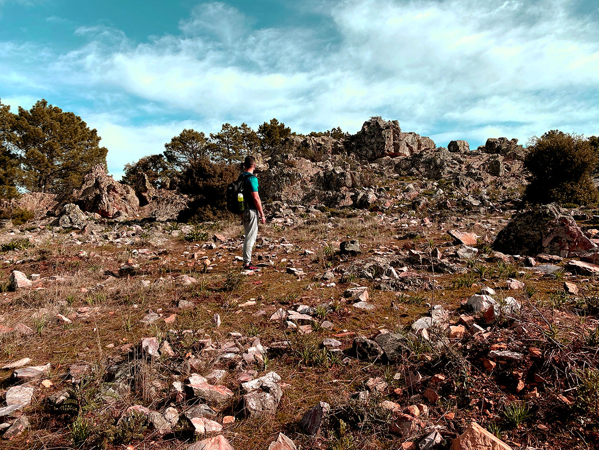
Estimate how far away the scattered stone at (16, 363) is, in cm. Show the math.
Opposite edges: (2, 369), (30, 359)
Physical span ≈ 29.6 cm
Span in the image = √((30 - 2)² + (369 - 359)²) = 30 px
Focal length ≈ 310 px
Distance from the camera = focal length · physical span / span in the image = 310 · 29.6 / 30 = 305.9 cm
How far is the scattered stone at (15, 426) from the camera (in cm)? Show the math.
Opposite edges: (4, 438), (27, 418)
Physical span ≈ 22.0 cm
Span in the image = √((27 - 4)² + (438 - 418)²) = 30 px
Distance from the camera = focal length · physical span / span in the image = 310 · 22.0 / 30 = 227.3 cm
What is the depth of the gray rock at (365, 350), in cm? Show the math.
Opposite edges: (352, 343), (383, 353)
Physical span ≈ 31.1 cm
Span in the image = √((383 - 352)² + (353 - 343)²) = 33 px
Distance from the camera = focal length · physical span / span in the image = 310 · 31.1 / 33 = 292.2 cm
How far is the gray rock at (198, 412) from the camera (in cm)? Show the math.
Opposite edges: (184, 414), (215, 412)
Physical span ≈ 23.1 cm
Span in the image = √((215 - 184)² + (414 - 412)²) = 31 px
Distance from the camera = focal length · physical span / span in the image = 310 · 23.1 / 31 = 231.0 cm
